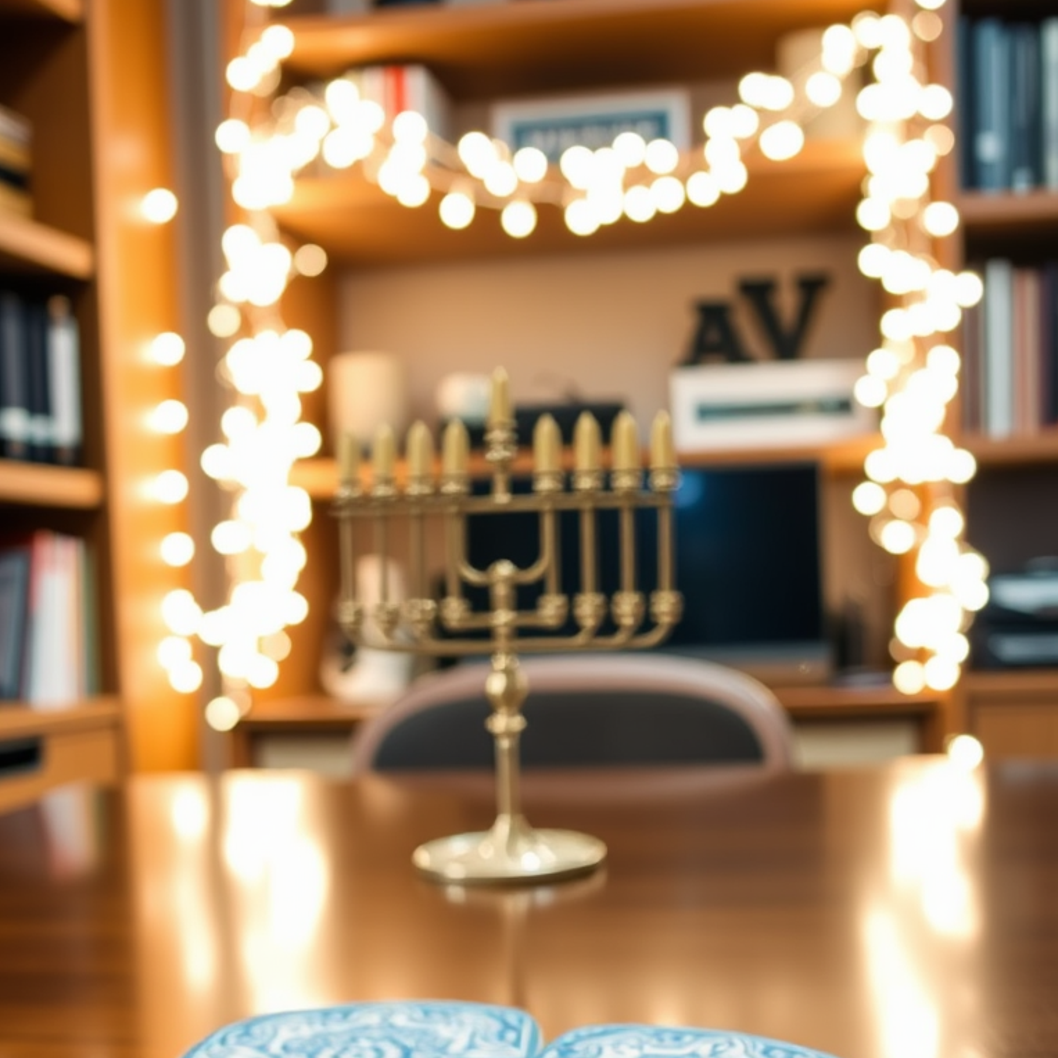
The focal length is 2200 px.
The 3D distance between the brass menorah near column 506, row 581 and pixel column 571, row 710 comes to 0.35 meters.
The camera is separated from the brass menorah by 0.97 meters.
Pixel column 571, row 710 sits 1.31 meters from the camera.
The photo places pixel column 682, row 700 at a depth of 1.29 meters.
